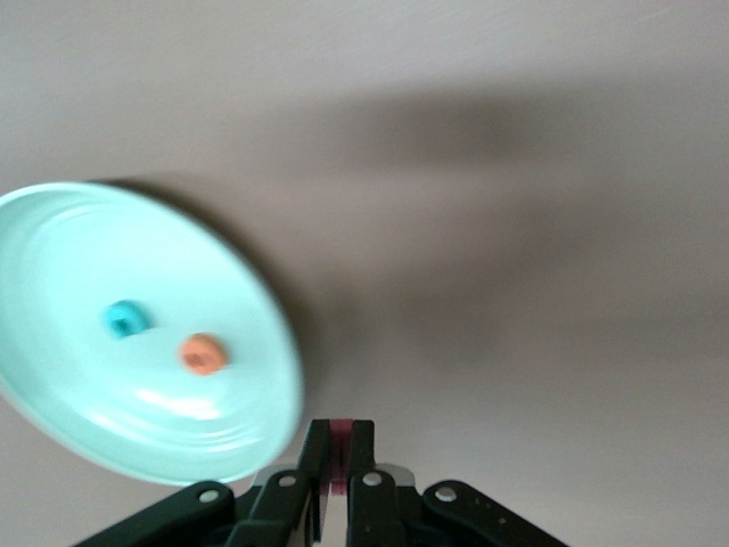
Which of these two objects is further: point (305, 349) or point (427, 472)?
point (427, 472)

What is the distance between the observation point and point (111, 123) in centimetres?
20.6

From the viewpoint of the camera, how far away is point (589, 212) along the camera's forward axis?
189 mm

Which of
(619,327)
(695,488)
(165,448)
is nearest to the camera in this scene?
(619,327)

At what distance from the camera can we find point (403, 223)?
0.672ft

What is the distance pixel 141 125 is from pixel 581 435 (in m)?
0.28

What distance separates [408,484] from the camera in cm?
13.3

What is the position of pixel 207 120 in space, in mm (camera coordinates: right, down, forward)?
(-72, -71, 198)

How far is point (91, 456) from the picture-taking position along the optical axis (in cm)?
28.1

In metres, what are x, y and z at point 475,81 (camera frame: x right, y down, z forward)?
(0.043, -0.078, 0.174)

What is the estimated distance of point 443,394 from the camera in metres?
0.24

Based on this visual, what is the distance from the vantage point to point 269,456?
0.25m

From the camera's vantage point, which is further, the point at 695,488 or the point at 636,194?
the point at 695,488

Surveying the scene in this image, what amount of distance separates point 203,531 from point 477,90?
173mm

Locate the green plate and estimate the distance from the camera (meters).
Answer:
[68, 423], 0.280 meters

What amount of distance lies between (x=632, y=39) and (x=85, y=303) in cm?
29.3

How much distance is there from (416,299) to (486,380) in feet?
0.20

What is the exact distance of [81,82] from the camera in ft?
0.66
